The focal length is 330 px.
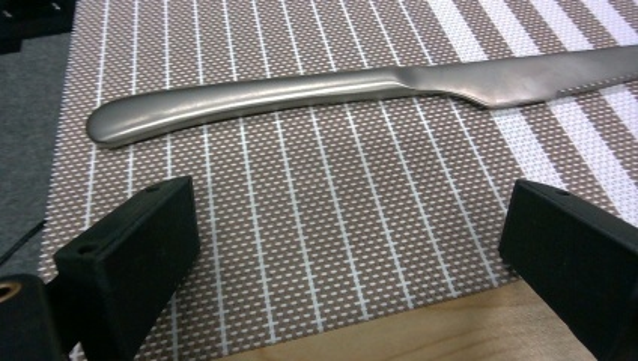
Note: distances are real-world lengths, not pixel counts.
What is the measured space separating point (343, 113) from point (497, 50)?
71 mm

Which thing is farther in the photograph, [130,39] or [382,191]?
[130,39]

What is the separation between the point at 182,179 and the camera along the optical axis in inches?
3.19

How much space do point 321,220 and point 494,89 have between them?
78 millimetres

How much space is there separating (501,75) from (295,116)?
0.250 ft

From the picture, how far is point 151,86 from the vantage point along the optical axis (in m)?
0.122

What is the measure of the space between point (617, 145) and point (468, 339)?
0.087 meters

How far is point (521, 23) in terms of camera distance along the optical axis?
5.40 inches

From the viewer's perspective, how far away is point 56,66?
3.010 ft

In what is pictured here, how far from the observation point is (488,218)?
100 millimetres

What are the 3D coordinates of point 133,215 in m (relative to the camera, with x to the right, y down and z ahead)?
(-0.037, 0.007, 0.066)

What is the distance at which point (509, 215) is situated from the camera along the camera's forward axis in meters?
0.083

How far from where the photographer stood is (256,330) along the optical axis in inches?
3.39

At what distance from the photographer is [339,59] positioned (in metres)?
0.128

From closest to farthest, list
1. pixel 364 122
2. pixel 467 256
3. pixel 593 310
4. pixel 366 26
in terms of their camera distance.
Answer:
pixel 593 310 → pixel 467 256 → pixel 364 122 → pixel 366 26

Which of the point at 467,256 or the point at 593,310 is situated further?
the point at 467,256

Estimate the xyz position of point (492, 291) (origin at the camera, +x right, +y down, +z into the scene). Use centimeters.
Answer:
(4.9, 3.1, 9.0)

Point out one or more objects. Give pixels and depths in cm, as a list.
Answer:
- knife [339, 91]: 11.5 cm
